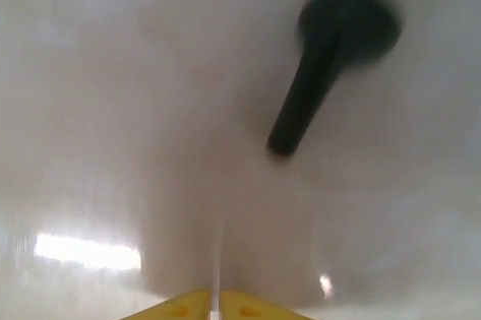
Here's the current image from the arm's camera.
Operator: Determine, in the wrist camera frame, whether the TCP must shift up or down to point straight at the blurred black earbud at x=315, y=72.
Robot: up
Operator: How far does the blurred black earbud at x=315, y=72 sit to either side of the jaws? [cm]
Robot: 1.8 to the right
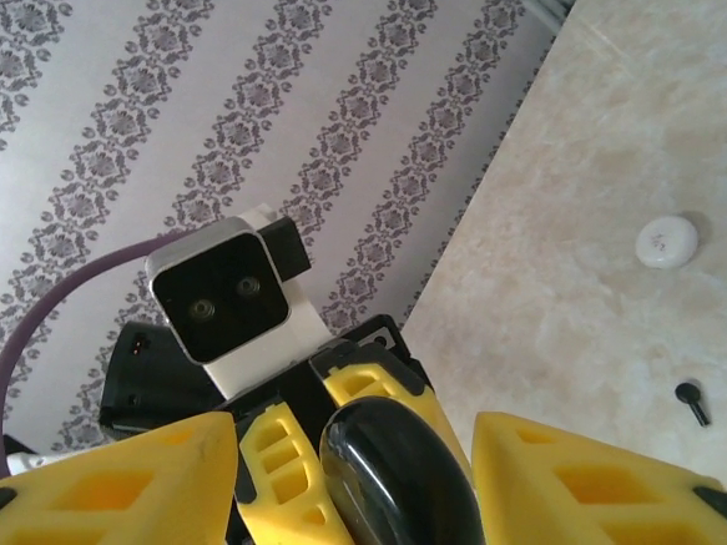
Operator: How far does the white case at x=666, y=242 sit to either side of the jaws? [cm]
Robot: 27.1 to the right
